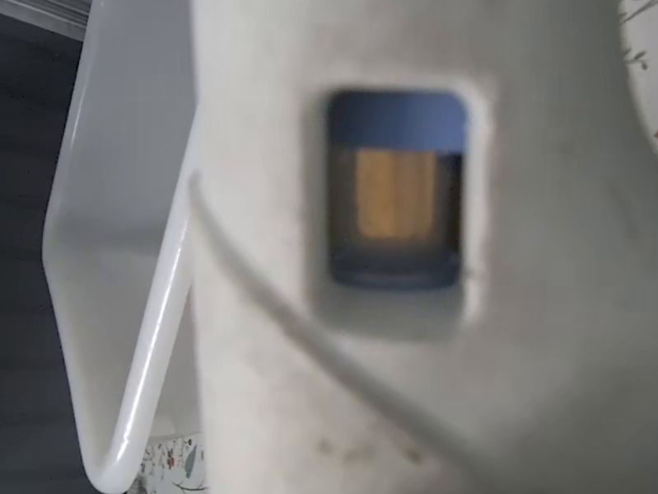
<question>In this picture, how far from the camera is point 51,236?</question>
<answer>~512 millimeters.</answer>
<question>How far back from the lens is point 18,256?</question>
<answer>~683 millimeters.</answer>
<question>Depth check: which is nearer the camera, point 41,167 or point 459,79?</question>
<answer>Point 459,79.</answer>
